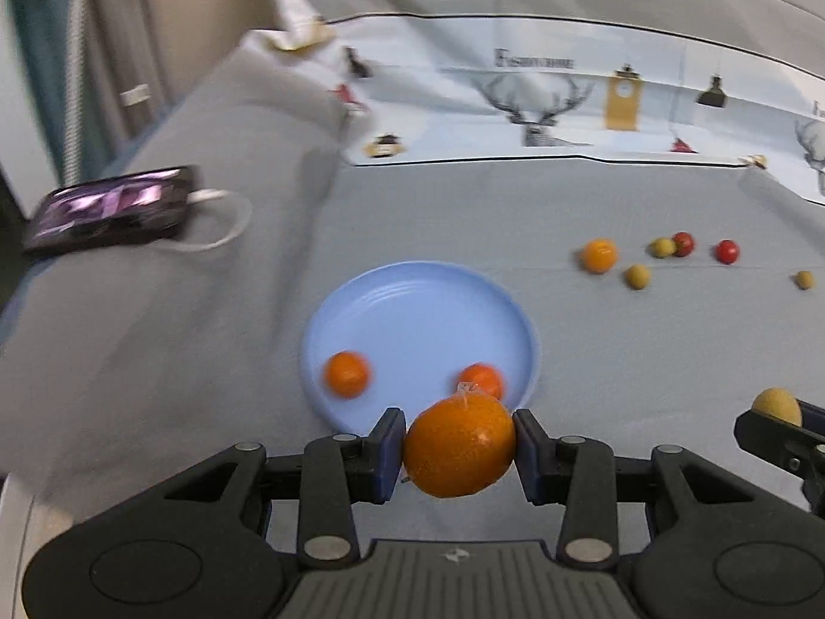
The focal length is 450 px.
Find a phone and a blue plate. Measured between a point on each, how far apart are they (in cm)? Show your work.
Phone: at (143, 207), depth ~ 25.7 cm
Blue plate: at (421, 323), depth ~ 40.6 cm
Offset across the image ~ 21.3 cm
Depth offset = 40.6 - 25.7 = 14.9 cm
Total distance = sqrt(offset across the image**2 + depth offset**2) = sqrt(21.3**2 + 14.9**2) = 26.0 cm
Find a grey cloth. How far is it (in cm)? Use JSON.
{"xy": [143, 360], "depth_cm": 22.2}
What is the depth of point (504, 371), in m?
0.377
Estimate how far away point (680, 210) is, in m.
0.552
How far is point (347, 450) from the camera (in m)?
0.100
